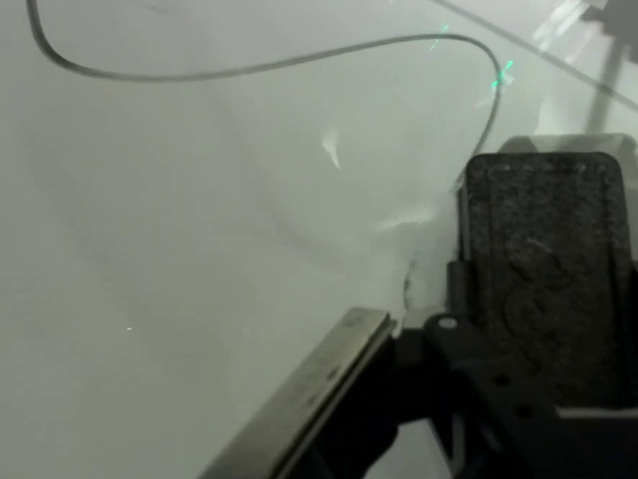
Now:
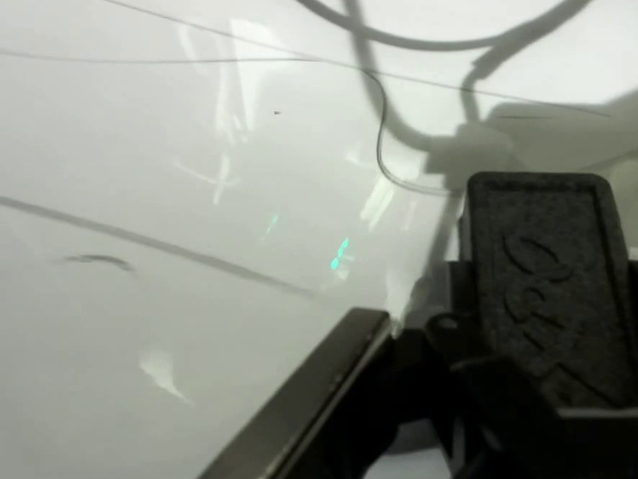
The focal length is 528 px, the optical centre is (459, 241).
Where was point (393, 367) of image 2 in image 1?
on the gripper
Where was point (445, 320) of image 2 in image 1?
on the gripper
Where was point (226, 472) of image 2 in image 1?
on the gripper
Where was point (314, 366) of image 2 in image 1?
on the gripper
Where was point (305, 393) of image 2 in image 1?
on the gripper
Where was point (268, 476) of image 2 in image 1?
on the gripper
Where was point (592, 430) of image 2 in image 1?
on the gripper
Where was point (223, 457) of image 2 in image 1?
on the gripper
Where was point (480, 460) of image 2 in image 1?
on the gripper
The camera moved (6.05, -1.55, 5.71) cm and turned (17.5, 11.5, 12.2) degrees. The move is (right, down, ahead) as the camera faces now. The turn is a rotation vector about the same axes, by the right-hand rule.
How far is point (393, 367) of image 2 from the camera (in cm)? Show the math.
In image 1: it moves with the camera, so can't triangulate
Estimated depth ≈ 11.5 cm
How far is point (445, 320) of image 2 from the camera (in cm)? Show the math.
In image 1: it moves with the camera, so can't triangulate
Estimated depth ≈ 12.4 cm
